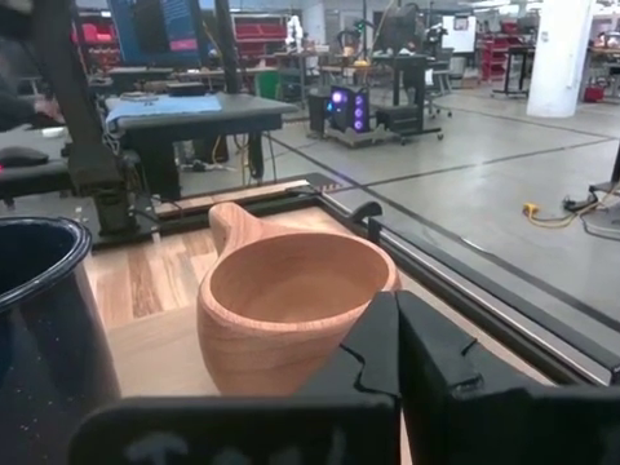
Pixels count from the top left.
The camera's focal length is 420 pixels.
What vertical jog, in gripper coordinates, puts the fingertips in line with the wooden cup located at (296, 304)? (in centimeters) Shift 6 cm down.
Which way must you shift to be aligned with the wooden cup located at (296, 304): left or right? I'd say left.
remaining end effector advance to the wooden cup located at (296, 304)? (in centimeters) Roughly 10 cm.
